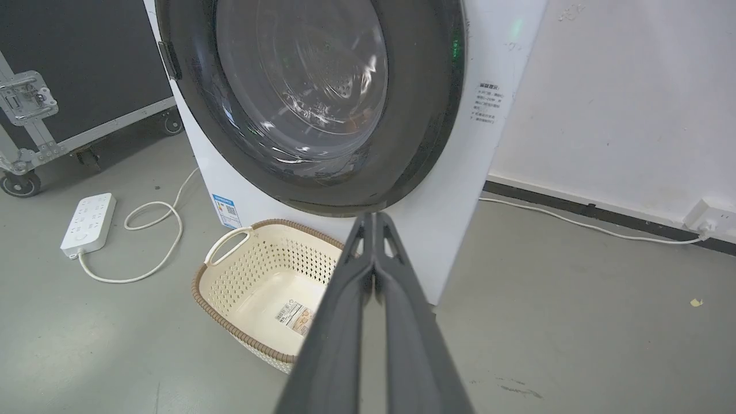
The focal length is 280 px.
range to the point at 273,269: 0.687 m.
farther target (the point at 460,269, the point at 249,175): The point at 460,269.
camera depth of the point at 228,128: 0.512 m.
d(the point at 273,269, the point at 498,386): 0.541 m.
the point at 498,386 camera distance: 0.526 m.
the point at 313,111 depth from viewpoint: 0.489 m.
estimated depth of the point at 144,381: 0.505 m.
